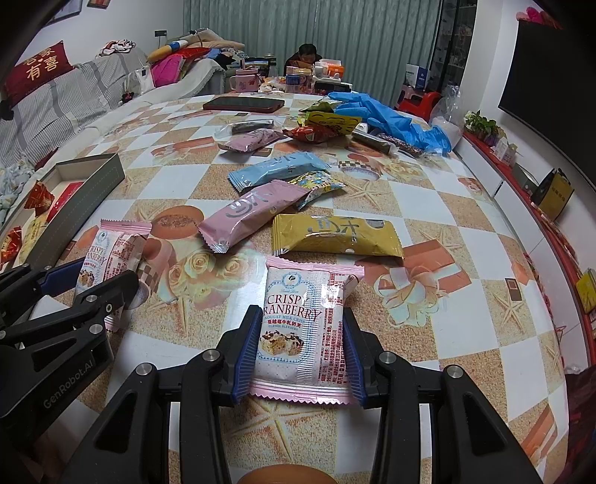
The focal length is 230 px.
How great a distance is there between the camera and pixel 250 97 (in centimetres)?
40.1

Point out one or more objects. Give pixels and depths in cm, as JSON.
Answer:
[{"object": "dark phone", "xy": [244, 104], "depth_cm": 36.5}, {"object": "pink bar", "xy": [253, 212], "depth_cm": 15.7}, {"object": "blue bar", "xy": [277, 171], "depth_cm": 20.1}, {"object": "yellow bar", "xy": [335, 236], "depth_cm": 14.8}]

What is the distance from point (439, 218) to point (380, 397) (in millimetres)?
196

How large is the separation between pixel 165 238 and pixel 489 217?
34.8 centimetres

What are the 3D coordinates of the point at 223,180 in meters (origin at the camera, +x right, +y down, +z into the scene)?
(-0.076, -0.073, 0.208)

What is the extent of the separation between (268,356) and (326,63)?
124.9cm

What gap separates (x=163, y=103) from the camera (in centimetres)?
43.8

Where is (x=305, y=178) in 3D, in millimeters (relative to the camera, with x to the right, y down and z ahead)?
(4, -69, 200)

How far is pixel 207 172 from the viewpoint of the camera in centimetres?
21.6

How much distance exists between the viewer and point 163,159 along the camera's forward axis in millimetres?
235

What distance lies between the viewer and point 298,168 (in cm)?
21.0

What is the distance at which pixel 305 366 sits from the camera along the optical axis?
9.6 cm

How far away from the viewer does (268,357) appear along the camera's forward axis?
99mm

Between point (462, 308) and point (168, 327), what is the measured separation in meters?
0.20

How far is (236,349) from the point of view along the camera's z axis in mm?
81

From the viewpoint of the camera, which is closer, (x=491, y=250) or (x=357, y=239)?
(x=357, y=239)

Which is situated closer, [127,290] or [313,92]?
[127,290]

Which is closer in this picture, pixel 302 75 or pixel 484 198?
pixel 484 198
